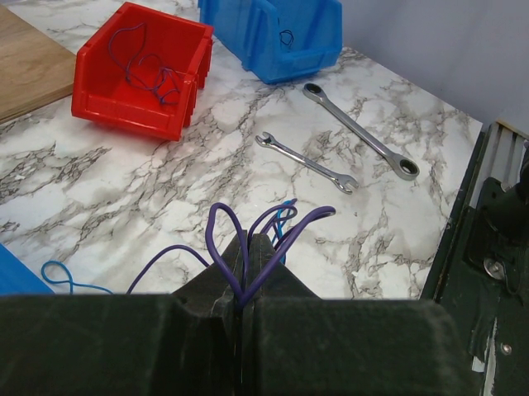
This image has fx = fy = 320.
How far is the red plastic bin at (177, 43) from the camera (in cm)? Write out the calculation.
Real span ≈ 16.9 cm
Edges: (78, 53), (203, 86)
Apparent span = √((203 - 78)² + (86 - 53)²) = 129 px
Depth = focal length × real span / apparent span = 320 × 16.9 / 129 = 41.9 cm
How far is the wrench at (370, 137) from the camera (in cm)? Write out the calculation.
Real span ≈ 23.1 cm
Edges: (307, 83), (415, 177)
Apparent span = √((415 - 307)² + (177 - 83)²) = 143 px
Depth = focal length × real span / apparent span = 320 × 23.1 / 143 = 51.7 cm
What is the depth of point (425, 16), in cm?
61.0
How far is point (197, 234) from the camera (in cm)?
33.0
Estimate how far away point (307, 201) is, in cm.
39.5
